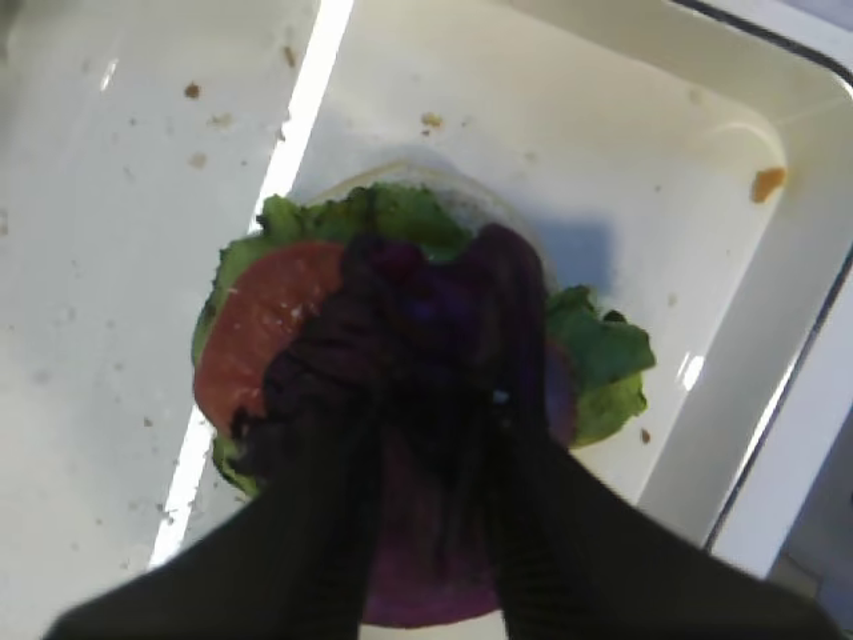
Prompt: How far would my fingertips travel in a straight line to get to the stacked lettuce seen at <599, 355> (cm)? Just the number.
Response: 4.7

